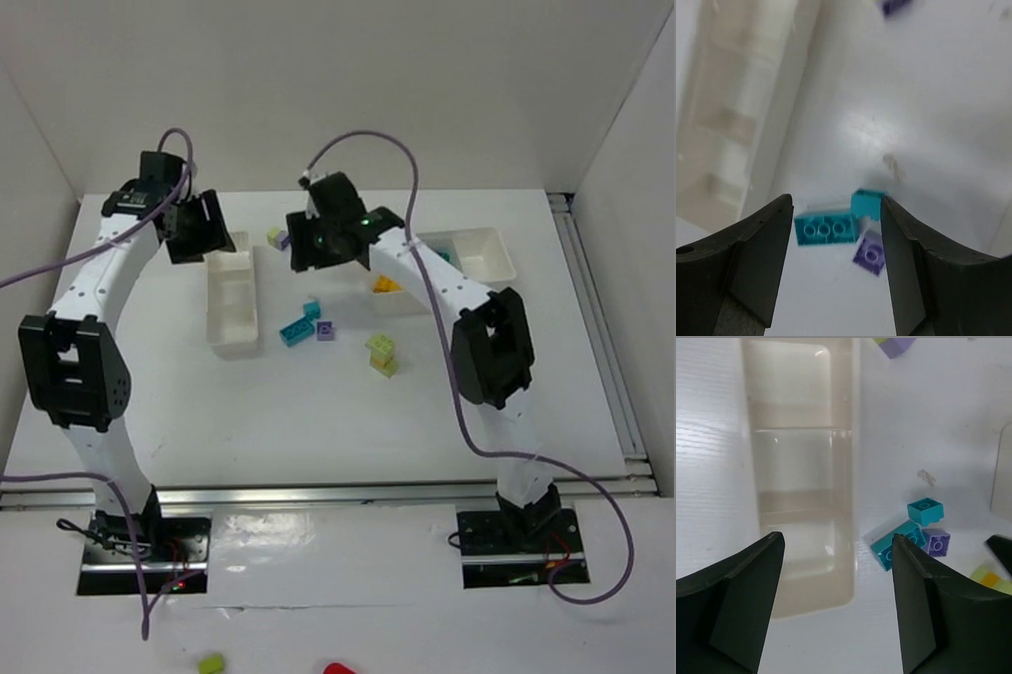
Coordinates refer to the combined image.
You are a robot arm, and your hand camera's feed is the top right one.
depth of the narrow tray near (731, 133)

In camera coordinates, the narrow tray near (731, 133) has a depth of 30.8 cm.

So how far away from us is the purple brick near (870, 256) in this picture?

The purple brick near (870, 256) has a depth from the camera of 26.6 cm.

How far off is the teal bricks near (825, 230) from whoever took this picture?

The depth at the teal bricks near (825, 230) is 27.6 cm.

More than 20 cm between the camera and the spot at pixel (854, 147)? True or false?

True.

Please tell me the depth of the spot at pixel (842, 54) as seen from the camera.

The depth of the spot at pixel (842, 54) is 26.9 cm.

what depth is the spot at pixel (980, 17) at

Along the camera's viewing axis, the spot at pixel (980, 17) is 23.3 cm out.

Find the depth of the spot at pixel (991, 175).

The spot at pixel (991, 175) has a depth from the camera of 24.6 cm.

